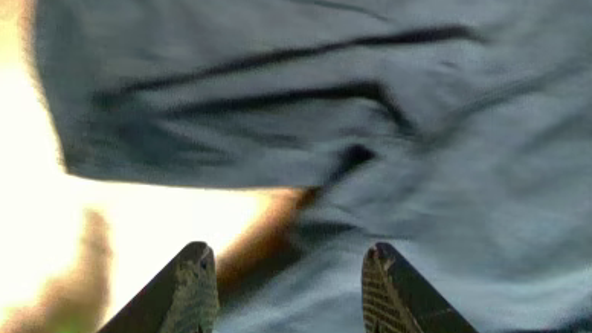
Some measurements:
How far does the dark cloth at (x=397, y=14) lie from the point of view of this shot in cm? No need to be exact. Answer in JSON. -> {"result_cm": 36}
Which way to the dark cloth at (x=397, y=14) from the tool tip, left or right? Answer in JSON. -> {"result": "right"}
